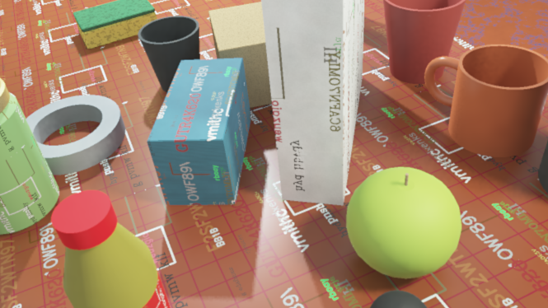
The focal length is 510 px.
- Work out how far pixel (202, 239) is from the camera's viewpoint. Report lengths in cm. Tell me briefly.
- 44.7 centimeters from the camera.
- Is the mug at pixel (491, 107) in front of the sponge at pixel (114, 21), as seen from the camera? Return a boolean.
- True
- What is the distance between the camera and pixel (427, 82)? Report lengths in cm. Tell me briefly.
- Roughly 53.9 centimeters from the viewpoint.
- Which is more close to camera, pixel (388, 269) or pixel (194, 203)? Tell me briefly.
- I'd say pixel (388, 269).
